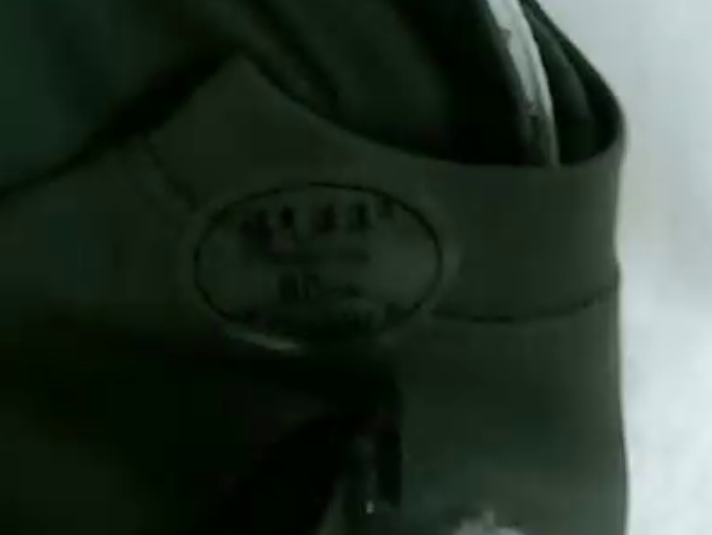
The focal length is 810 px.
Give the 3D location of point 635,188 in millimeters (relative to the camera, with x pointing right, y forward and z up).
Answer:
(45, 129, 13)

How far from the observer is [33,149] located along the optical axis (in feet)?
0.41

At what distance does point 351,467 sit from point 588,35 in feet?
0.25

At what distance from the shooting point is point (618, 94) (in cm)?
12.7

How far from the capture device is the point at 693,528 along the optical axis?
13.6cm

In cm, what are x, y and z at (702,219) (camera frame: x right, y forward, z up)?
(5.6, 12.8, 0.8)

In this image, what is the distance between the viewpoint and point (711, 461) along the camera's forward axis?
134 mm

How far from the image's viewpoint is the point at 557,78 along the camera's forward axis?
115 millimetres

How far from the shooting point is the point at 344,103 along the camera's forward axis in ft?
0.38

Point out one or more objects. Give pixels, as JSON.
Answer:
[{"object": "label", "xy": [318, 264]}]

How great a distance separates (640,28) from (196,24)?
67 mm

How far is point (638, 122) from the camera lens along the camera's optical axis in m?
0.13

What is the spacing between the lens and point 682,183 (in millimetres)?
128

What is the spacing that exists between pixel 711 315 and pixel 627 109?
37 millimetres

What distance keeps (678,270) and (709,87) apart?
0.03 m
